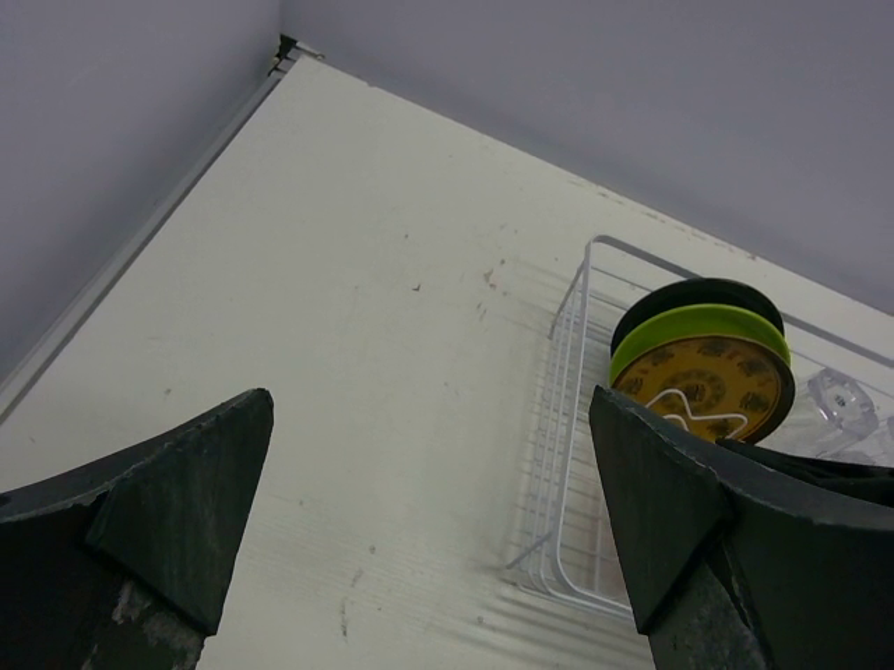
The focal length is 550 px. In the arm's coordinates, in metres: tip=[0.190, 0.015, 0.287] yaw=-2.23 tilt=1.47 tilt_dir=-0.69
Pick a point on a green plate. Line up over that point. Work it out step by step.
Green plate: at (687, 321)
Spot straight below the gripper: (315, 606)
Offset right in the image ≈ 0.256 m
Offset up in the image ≈ 0.201 m
Image right, in the arm's axes = (cos(yaw), sin(yaw)) = (cos(-2.23), sin(-2.23)) = (-0.612, -0.790)
Image up, in the arm's axes = (-sin(yaw), cos(yaw)) = (0.790, -0.612)
Move = offset right · image right + offset up · image up = 0.256 · (-0.612, -0.790) + 0.201 · (0.790, -0.612) = (0.002, -0.325) m
New position = tip + move = (0.190, 0.015) + (0.002, -0.325) = (0.192, -0.310) m
Distance to move = √(0.002² + (-0.325)²) = 0.325 m
Lined up before the move (within 0.02 m)? 0.325 ≥ 0.02, so no
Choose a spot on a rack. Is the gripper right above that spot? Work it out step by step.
Rack: at (548, 572)
Spot straight below the gripper: (315, 606)
Offset right in the image ≈ 0.175 m
Offset up in the image ≈ 0.032 m
Image right, in the arm's axes = (cos(yaw), sin(yaw)) = (cos(-2.23), sin(-2.23)) = (-0.612, -0.790)
Image up, in the arm's axes = (-sin(yaw), cos(yaw)) = (0.790, -0.612)
Move = offset right · image right + offset up · image up = 0.175 · (-0.612, -0.790) + 0.032 · (0.790, -0.612) = (-0.082, -0.158) m
New position = tip + move = (0.190, 0.015) + (-0.082, -0.158) = (0.108, -0.143) m
Distance to move = √((-0.082)² + (-0.158)²) = 0.178 m
Lined up (within 0.02 m)? 0.178 ≥ 0.02, so no
